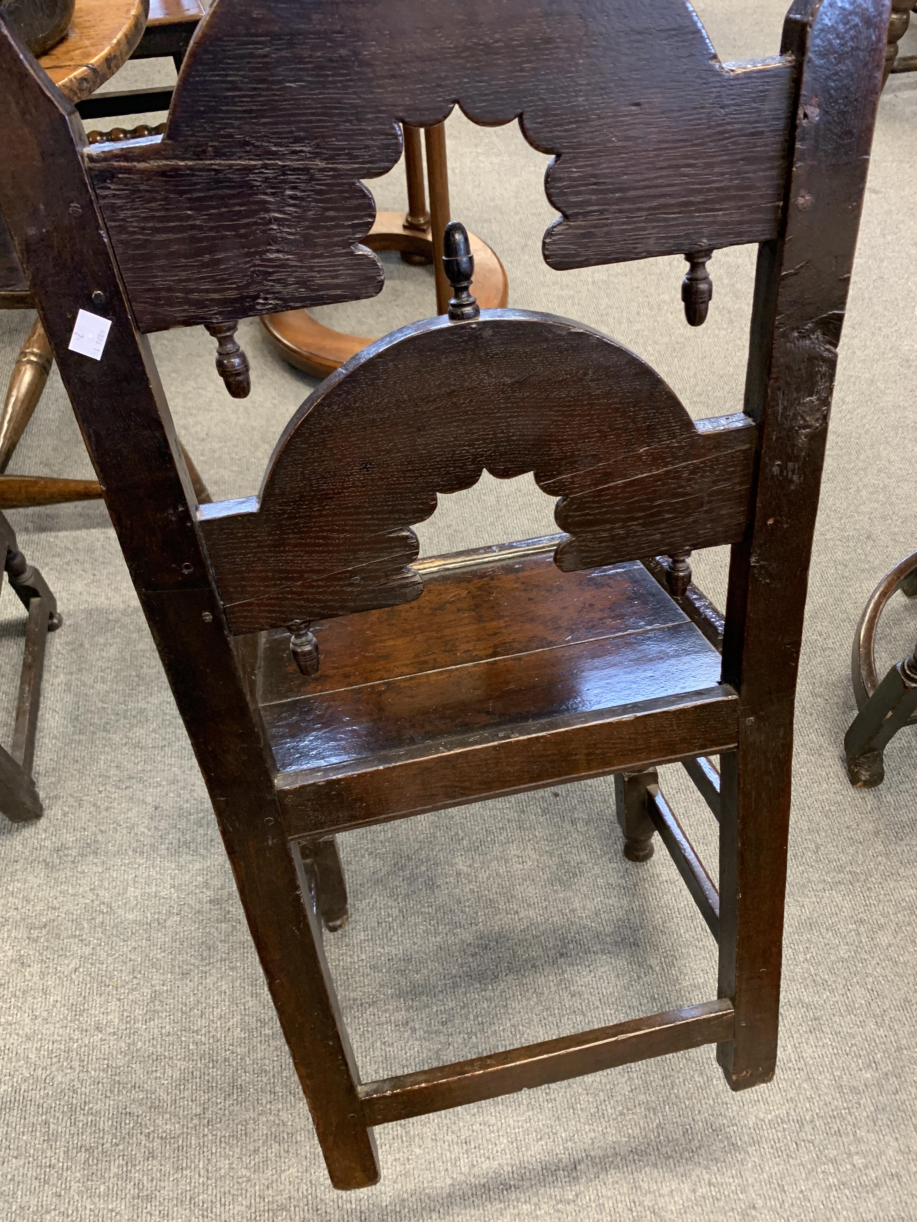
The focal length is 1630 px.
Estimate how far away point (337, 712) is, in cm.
137.4
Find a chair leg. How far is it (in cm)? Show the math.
Location: (753, 896)
Opposite edges: (746, 1086), (760, 716)
Apparent span = √((760 - 746)² + (1086 - 716)²) = 370 px
True span ≈ 32.4 cm
Depth = focal length × true span / apparent span = 1630 × 32.4 / 370 = 142.7 cm
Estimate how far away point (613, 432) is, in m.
1.13
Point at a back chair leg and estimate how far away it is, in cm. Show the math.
Location: (310, 1008)
Opposite edges: (270, 842), (358, 1187)
Apparent span = √((358 - 270)² + (1187 - 842)²) = 356 px
True span ≈ 30.6 cm
Depth = focal length × true span / apparent span = 1630 × 30.6 / 356 = 140.1 cm
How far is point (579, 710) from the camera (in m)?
1.32
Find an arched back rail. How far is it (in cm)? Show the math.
Location: (449, 442)
Opposite edges: (204, 521), (747, 418)
Apparent span = √((747 - 204)² + (521 - 418)²) = 553 px
True span ≈ 38.0 cm
Depth = focal length × true span / apparent span = 1630 × 38.0 / 553 = 112.0 cm
